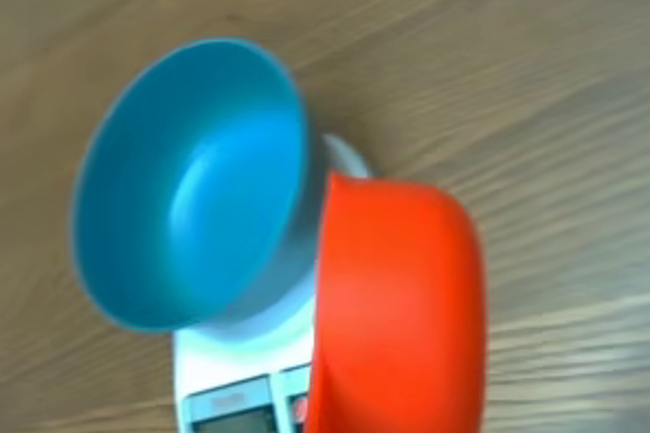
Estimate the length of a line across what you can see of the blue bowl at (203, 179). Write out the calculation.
True span ~ 16.3 cm
Edges: (199, 42), (199, 322)
Span in the image = 322 - 42 = 280 px
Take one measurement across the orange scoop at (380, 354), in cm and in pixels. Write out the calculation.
True span ~ 2.6 cm
Edges: (315, 349), (483, 363)
Span in the image = sqrt((483 - 315)**2 + (363 - 349)**2) = 169 px
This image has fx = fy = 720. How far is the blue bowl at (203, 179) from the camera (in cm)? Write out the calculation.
Distance from the camera = focal length * true span / span in the image = 720 * 16.3 / 280 = 41.9 cm
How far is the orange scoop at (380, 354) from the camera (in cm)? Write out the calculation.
Distance from the camera = focal length * true span / span in the image = 720 * 2.6 / 169 = 11.1 cm
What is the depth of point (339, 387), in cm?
10.6
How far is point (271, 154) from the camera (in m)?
0.441
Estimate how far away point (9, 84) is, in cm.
71.7
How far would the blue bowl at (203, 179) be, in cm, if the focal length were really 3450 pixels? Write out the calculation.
Distance from the camera = focal length * true span / span in the image = 3450 * 16.3 / 280 = 200.8 cm
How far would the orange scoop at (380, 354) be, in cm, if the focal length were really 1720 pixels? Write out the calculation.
Distance from the camera = focal length * true span / span in the image = 1720 * 2.6 / 169 = 26.5 cm
